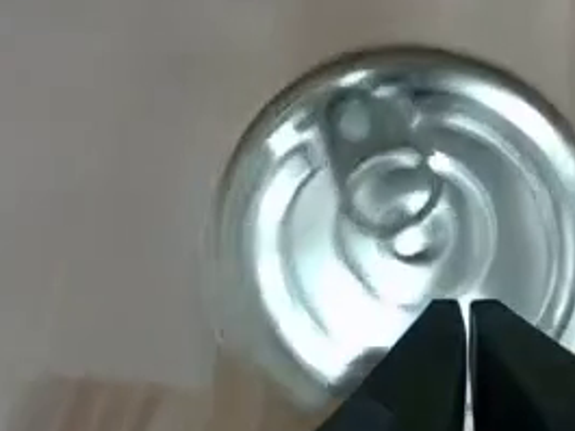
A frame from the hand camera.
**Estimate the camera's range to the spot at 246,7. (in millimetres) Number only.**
199

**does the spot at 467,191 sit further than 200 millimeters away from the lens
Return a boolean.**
False

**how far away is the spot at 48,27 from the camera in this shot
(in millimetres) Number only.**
197

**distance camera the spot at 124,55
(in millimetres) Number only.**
196

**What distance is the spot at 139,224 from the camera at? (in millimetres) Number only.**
185

